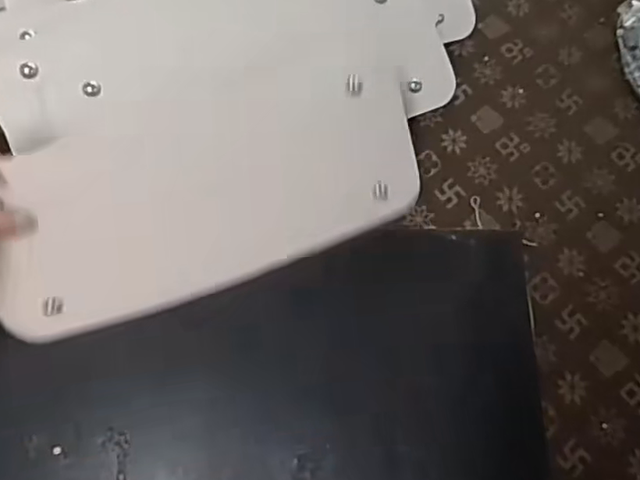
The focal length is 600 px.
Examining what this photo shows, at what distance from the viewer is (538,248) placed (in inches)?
17.64

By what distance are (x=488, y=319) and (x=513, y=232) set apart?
68mm

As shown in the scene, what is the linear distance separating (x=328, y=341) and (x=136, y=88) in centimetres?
23.4

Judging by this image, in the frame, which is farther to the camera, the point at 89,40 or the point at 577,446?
the point at 89,40

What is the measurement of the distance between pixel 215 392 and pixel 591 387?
26.0 cm

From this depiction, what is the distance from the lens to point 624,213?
0.455m

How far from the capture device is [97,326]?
16.05 inches

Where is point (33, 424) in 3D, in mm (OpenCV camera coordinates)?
(-181, 118, 402)

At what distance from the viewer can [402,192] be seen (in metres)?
0.439

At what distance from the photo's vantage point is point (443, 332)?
41.8cm

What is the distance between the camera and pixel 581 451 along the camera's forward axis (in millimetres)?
397

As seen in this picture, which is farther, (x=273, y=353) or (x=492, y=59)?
(x=492, y=59)

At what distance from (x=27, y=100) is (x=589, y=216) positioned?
0.428 m

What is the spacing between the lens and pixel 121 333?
0.410 metres

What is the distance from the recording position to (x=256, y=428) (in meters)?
0.397

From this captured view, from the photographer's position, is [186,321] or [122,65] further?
[122,65]

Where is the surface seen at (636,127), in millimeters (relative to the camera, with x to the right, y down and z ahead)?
(264, -93, 481)

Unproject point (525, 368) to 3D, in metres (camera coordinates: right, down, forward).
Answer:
(0.146, 0.091, 0.415)

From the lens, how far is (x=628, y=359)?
1.386 ft

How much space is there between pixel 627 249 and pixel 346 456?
0.861 ft

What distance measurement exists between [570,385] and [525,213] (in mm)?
132
